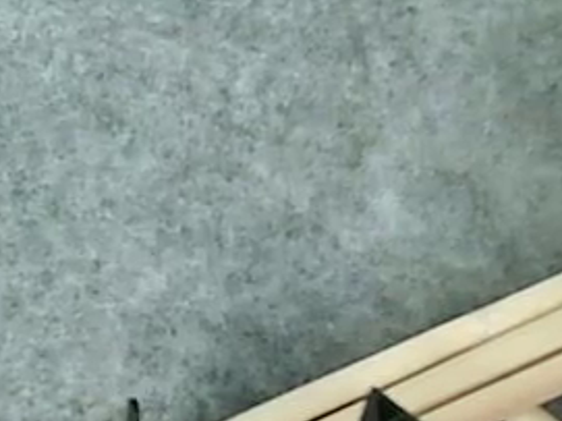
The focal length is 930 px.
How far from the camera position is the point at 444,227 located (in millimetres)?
155

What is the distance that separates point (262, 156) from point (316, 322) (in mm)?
29

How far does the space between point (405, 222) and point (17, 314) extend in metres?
0.066

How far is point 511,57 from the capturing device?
0.160 m

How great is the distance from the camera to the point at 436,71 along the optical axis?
0.523 feet

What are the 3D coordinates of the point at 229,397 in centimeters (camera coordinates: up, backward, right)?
(-3.1, -15.1, -0.8)

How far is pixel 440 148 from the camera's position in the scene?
157 millimetres

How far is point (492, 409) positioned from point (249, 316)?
1.62 inches

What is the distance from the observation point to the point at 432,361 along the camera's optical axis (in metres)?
0.146

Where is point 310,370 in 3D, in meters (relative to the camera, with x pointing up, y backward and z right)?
(-0.026, -0.152, 0.005)

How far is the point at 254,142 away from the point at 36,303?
45 millimetres

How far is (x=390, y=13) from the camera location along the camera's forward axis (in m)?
0.161

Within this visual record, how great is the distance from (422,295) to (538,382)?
23 millimetres

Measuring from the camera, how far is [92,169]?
0.158 meters

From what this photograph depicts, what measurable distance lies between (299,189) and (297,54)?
0.074 ft

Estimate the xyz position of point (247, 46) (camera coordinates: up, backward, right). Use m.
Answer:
(0.027, -0.161, -0.006)

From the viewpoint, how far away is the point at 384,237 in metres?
0.155

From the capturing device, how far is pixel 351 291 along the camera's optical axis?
0.154 m
